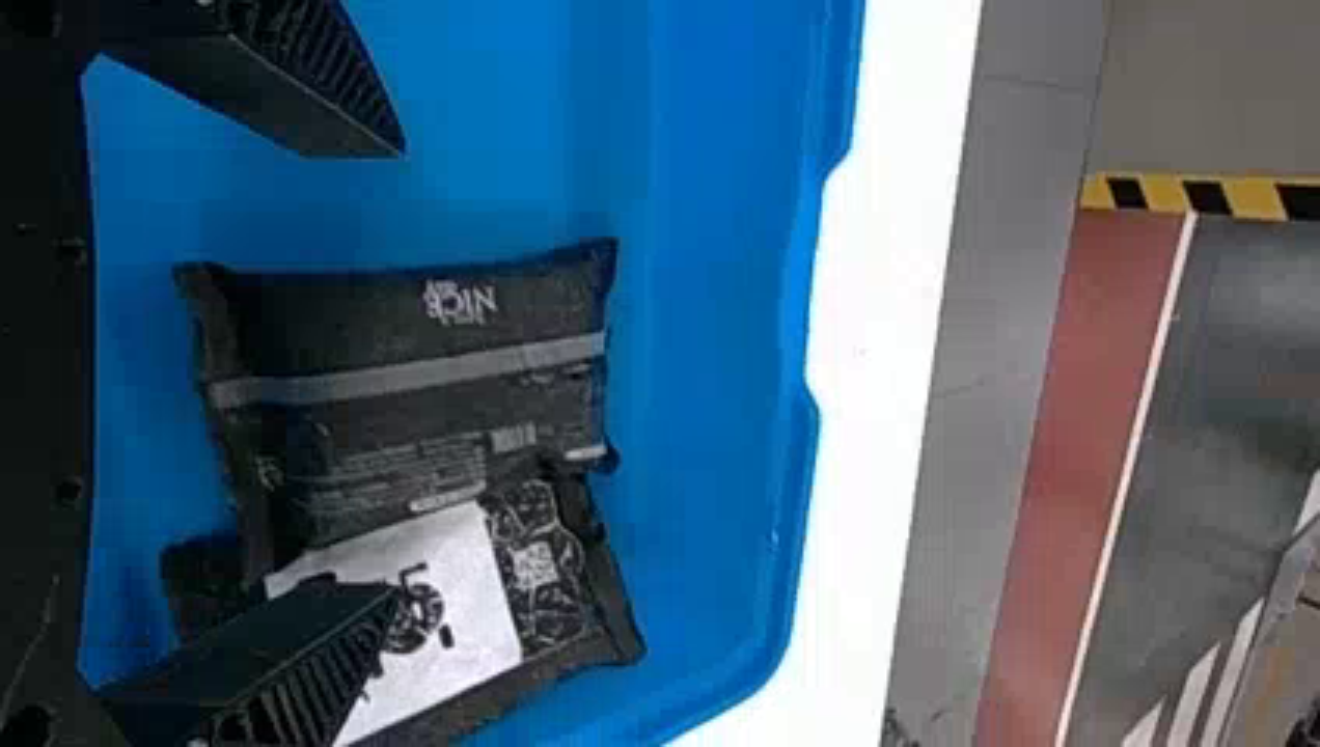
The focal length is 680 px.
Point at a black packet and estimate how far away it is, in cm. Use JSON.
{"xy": [400, 381], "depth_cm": 21.0}
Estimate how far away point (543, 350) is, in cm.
23.7
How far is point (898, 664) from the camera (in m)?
2.070
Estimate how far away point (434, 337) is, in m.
0.215
